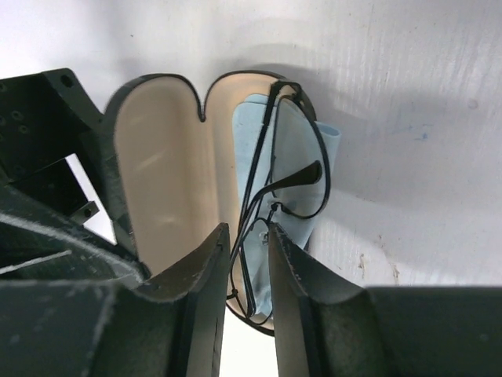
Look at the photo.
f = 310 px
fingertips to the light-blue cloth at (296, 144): 5 cm.
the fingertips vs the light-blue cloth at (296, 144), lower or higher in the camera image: Lower.
